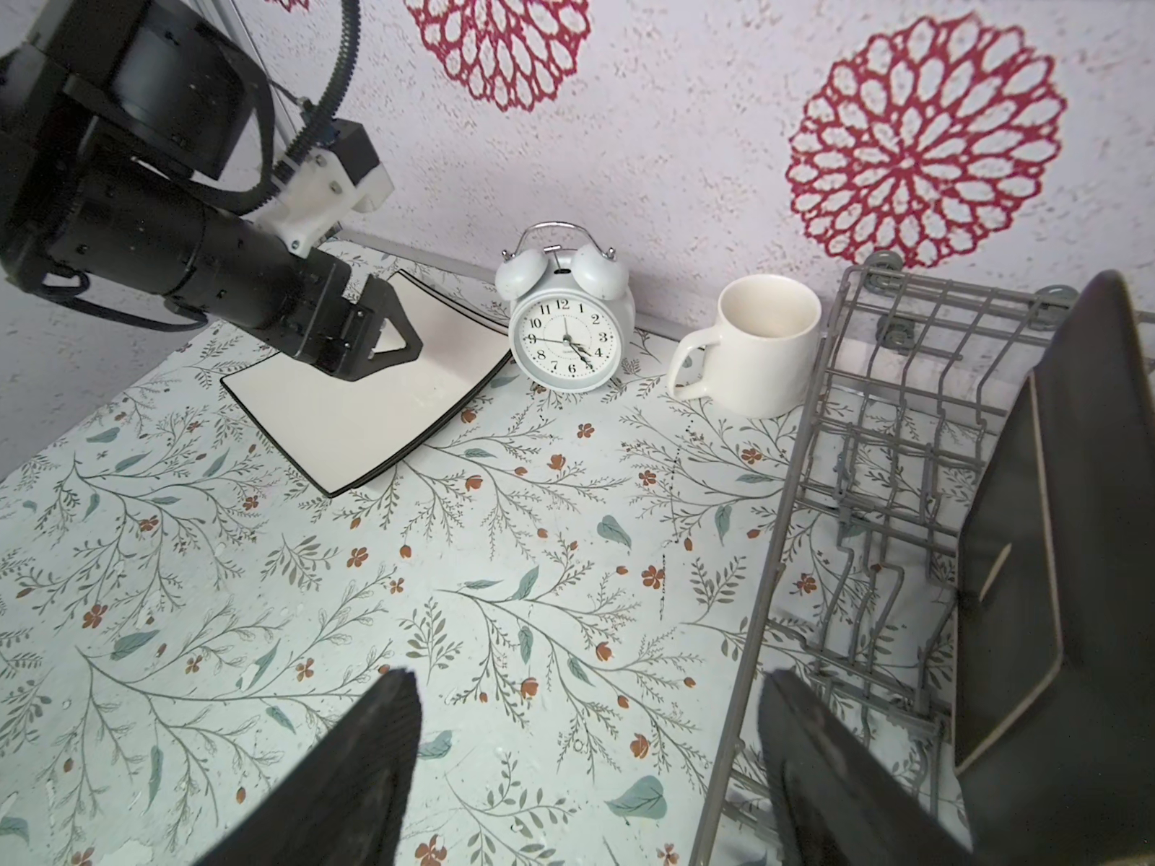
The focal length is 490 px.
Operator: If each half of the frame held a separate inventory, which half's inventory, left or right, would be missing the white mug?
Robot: left
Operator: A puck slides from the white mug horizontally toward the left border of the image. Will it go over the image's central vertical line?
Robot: yes
